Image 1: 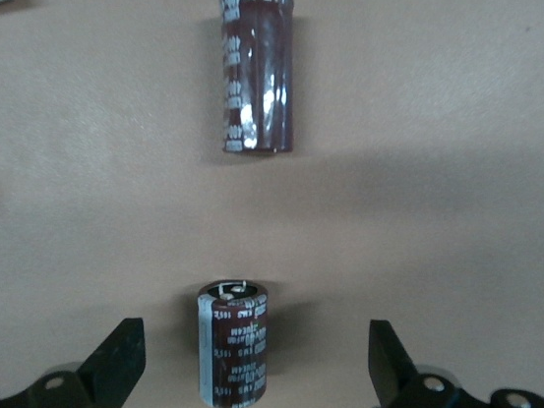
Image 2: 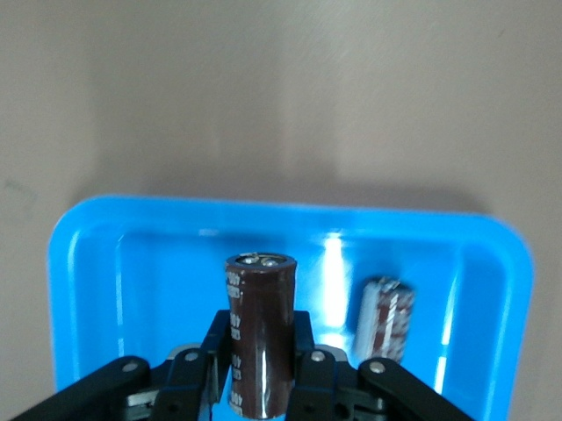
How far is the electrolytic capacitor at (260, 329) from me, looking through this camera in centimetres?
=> About 12.7 centimeters
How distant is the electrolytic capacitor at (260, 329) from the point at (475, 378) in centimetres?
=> About 15.9 centimeters
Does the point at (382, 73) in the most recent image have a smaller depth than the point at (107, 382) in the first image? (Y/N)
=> N
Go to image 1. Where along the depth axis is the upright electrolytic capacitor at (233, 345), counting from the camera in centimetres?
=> About 15.5 centimeters
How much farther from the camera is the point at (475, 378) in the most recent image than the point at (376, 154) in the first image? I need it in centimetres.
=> 3.1 centimeters
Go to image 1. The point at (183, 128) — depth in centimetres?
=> About 17.1 centimeters
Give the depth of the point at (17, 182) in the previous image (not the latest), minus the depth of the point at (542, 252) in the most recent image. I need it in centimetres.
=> -4.1 centimeters
